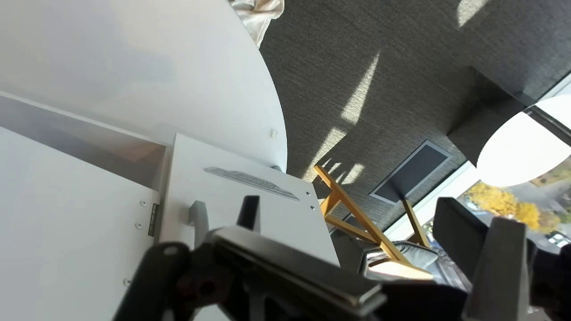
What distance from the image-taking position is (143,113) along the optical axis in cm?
49.9

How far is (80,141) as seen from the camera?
17.24 inches

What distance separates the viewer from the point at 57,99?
46.4cm

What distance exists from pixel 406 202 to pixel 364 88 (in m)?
0.77

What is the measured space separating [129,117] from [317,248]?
0.34 meters

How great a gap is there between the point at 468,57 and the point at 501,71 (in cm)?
19.1

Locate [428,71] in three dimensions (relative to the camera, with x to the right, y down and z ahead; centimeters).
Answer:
(56.6, -36.5, 131.2)

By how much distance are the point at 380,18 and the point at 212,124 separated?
0.88m

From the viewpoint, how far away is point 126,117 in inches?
19.64

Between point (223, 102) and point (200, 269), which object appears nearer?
point (200, 269)

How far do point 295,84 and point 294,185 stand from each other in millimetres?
801

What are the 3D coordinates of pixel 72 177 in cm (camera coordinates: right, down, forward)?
(-20.7, 1.5, 31.7)

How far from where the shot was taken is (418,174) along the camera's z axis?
1.70 metres

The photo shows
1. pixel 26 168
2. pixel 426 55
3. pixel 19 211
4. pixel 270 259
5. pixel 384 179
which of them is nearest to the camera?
pixel 270 259

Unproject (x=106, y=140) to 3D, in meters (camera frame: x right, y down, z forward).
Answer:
(-0.244, -0.029, 0.444)

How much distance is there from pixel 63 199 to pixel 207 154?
190mm

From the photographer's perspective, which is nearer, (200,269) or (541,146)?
(200,269)

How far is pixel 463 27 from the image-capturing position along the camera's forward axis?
1.22 meters

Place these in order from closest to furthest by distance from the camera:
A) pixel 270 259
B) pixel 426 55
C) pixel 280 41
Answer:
pixel 270 259, pixel 280 41, pixel 426 55

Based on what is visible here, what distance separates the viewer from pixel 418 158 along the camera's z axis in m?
1.62

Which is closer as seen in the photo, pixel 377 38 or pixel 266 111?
pixel 266 111

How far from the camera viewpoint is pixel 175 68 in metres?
0.47

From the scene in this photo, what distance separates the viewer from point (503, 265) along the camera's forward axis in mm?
88
